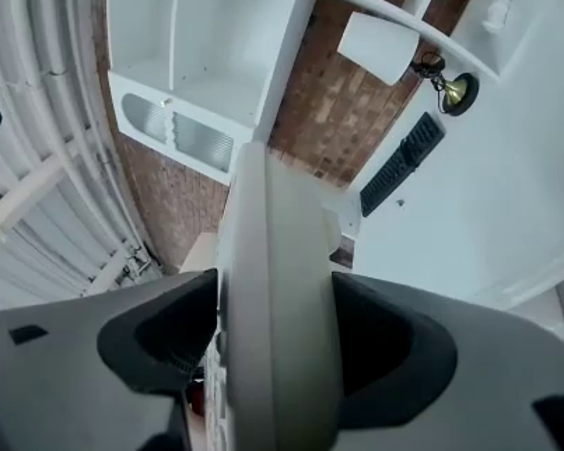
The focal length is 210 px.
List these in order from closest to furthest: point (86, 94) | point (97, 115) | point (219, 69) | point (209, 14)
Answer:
1. point (209, 14)
2. point (219, 69)
3. point (86, 94)
4. point (97, 115)

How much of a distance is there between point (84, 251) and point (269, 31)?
3071mm

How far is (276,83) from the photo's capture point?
21.08 inches

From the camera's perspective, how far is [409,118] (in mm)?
620

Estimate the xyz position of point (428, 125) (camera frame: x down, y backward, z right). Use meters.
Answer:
(-0.286, -0.533, 0.461)

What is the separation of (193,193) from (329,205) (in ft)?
3.701

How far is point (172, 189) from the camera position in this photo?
165.0 cm

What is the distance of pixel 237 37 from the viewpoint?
56.6 cm

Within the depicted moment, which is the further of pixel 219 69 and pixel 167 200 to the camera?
pixel 167 200

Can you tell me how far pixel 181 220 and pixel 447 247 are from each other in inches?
84.52

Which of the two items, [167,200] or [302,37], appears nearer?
[302,37]

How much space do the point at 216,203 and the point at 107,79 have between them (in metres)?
1.196

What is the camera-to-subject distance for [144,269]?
10.676 feet

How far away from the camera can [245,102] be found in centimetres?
64.5

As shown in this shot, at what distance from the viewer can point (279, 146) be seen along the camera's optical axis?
3.275 feet

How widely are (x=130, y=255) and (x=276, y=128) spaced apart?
2734mm

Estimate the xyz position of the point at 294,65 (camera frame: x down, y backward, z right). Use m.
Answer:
(-0.604, -0.661, 0.053)

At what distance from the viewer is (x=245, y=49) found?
0.600 m

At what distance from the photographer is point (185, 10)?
376 mm

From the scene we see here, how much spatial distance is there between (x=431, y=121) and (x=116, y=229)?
2.854 m

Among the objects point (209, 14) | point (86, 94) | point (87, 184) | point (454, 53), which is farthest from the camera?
point (87, 184)

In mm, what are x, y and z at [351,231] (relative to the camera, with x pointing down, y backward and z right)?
(32, -883, 291)

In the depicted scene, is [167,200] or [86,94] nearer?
[86,94]
